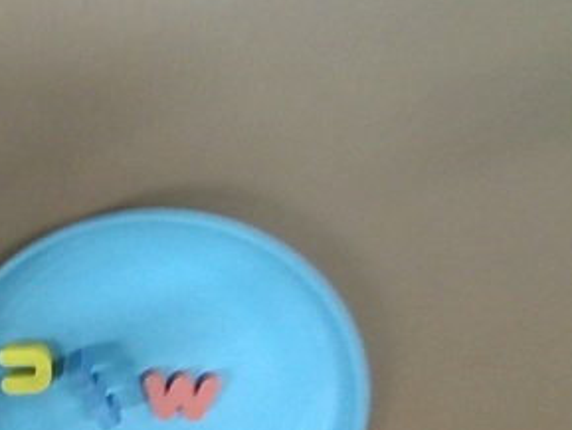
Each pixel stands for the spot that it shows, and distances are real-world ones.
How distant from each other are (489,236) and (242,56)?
14.2 centimetres

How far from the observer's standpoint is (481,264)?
0.37 metres

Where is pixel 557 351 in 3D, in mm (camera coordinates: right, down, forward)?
(131, 68, 396)

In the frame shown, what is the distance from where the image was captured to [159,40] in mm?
317

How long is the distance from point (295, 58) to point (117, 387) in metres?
0.17

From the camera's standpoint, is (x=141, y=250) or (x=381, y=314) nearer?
(x=141, y=250)

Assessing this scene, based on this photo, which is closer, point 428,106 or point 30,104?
point 30,104

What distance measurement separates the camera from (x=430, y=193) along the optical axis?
14.13 inches

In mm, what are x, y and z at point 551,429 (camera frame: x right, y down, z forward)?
(134, 110, 409)

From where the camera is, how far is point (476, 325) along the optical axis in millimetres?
383

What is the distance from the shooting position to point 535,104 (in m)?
0.36

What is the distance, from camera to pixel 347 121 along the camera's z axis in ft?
1.12

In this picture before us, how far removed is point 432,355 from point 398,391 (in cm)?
2.4

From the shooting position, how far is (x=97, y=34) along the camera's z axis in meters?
0.31

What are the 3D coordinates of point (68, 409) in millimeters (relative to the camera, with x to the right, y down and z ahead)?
(-103, 93, 350)

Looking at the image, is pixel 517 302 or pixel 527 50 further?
pixel 517 302

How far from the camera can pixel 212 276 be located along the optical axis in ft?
1.13

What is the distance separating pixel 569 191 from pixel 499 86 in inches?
2.41

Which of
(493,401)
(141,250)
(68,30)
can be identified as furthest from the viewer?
(493,401)

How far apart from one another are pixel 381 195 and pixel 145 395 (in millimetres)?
143

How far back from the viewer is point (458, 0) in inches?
13.29

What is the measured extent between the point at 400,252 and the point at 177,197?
10.7 centimetres

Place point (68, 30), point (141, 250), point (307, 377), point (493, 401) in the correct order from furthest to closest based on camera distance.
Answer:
point (493, 401), point (307, 377), point (141, 250), point (68, 30)
